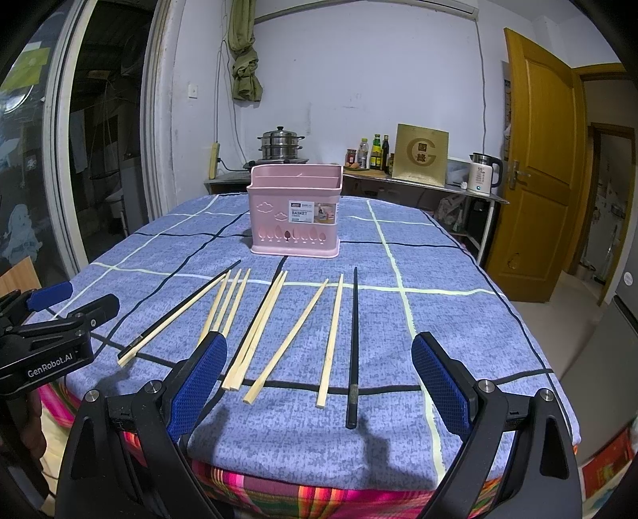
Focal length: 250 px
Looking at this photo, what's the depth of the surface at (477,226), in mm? 1356 mm.
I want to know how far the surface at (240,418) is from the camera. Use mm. 149 mm.
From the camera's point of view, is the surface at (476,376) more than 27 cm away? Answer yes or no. No.
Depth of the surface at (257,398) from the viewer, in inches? 6.7 in.
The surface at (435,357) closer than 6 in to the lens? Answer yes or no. Yes.
